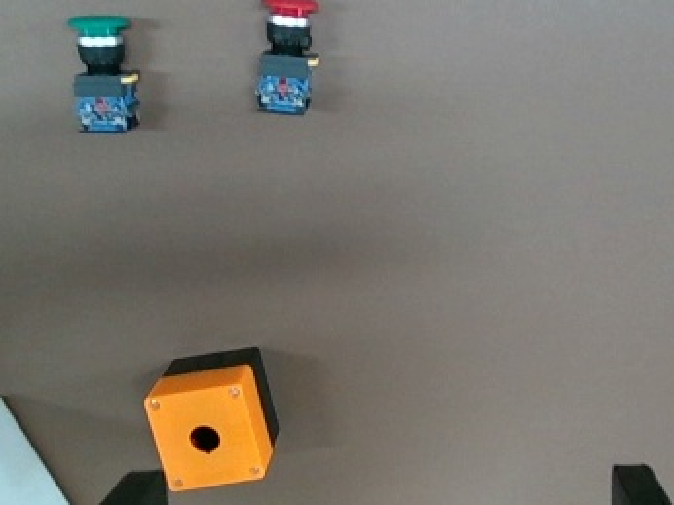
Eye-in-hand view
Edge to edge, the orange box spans eighty-eight millimetres.
